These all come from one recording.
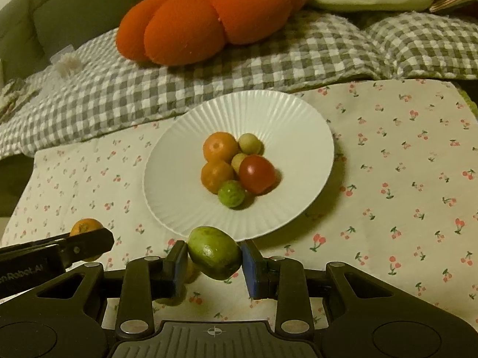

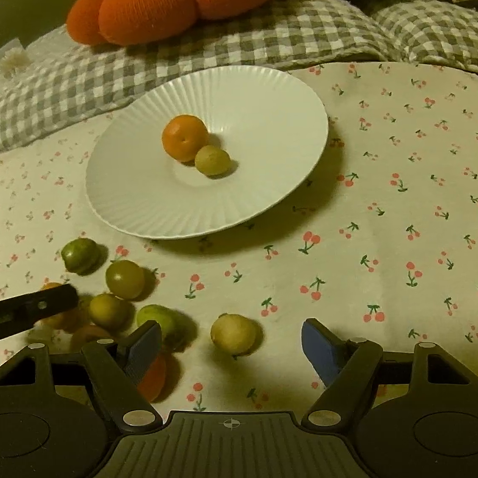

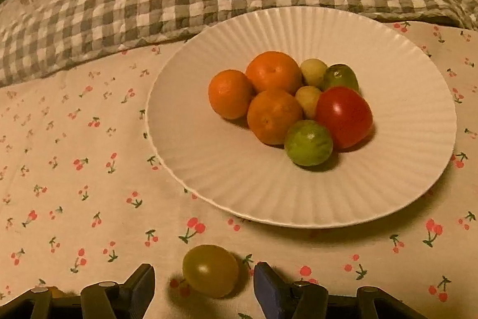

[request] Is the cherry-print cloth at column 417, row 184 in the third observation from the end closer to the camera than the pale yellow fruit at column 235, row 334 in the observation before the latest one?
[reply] no
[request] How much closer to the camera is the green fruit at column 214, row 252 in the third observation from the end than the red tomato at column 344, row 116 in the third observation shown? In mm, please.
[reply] 37 mm
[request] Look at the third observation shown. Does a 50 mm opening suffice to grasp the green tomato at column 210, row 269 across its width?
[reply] yes
